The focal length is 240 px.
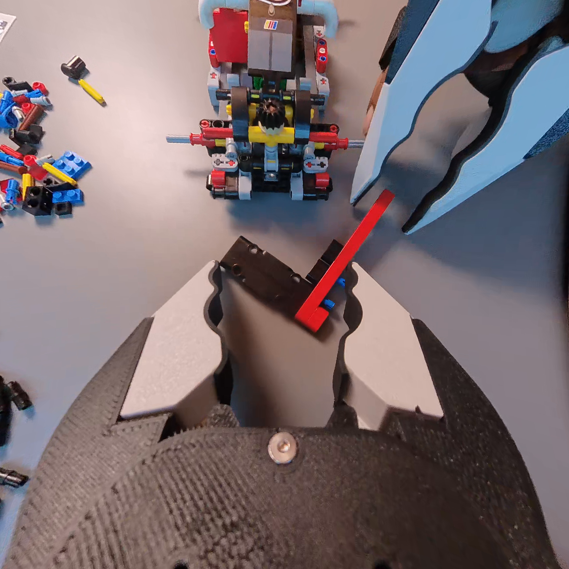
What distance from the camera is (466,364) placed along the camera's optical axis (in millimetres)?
150

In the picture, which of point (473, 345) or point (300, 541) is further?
point (473, 345)

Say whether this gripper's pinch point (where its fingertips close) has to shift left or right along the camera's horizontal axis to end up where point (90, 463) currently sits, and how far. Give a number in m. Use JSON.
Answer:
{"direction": "left", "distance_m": 0.041}

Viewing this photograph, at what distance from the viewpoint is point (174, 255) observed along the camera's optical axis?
0.154m

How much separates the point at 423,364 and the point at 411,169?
0.549ft

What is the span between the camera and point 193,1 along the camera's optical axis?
21.0cm

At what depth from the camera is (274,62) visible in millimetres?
119

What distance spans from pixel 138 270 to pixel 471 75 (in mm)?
308

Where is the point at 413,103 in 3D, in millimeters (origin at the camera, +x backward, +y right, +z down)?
(-119, 64, -90)

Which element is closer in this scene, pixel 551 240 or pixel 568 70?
pixel 568 70

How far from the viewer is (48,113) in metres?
0.171

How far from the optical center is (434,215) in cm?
14.9

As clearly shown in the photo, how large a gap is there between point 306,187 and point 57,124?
0.605 feet

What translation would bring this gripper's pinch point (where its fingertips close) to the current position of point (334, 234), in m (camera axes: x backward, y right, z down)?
(-0.013, 0.035, -0.020)

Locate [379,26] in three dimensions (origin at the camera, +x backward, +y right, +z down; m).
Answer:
(-0.219, 0.087, -0.237)

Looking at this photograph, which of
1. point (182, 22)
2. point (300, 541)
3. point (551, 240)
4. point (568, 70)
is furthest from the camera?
point (182, 22)

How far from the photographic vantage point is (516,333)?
15.7cm

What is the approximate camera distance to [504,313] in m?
0.160

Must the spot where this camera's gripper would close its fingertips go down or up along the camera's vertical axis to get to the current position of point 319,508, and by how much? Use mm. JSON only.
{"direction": "down", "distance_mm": 54}

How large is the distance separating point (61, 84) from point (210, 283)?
21.1cm

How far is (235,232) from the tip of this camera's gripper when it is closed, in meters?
0.040

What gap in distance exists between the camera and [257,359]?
142 millimetres

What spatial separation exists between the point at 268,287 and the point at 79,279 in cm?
11.6

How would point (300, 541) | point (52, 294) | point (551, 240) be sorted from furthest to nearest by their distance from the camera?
point (551, 240) > point (52, 294) > point (300, 541)

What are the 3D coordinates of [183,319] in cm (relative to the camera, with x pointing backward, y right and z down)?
(-8.9, -3.8, 1.3)

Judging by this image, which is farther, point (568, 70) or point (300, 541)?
point (568, 70)

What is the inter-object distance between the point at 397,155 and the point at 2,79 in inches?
11.28
